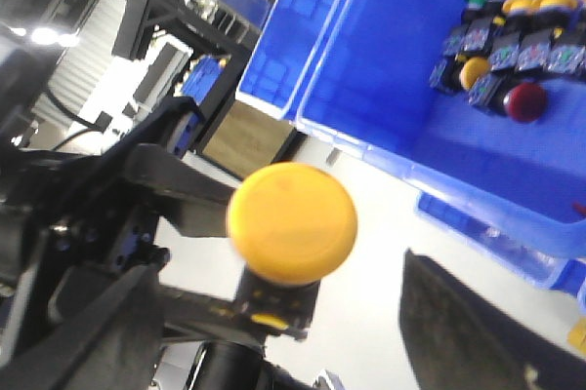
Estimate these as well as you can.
Q1. Per the end effector's camera, does it need to go up or down to point at the yellow button located at <291, 214>?
A1. Up, as the camera sees it.

Q2. how far in front of the tool tip is the yellow button located at <291, 214>, along the approach
Measure in mm.
A2. 23 mm more.

Q3. How far apart sideways are the gripper tips and the yellow button located at <291, 214>, and in what direction, in mm?
A3. 4 mm right.

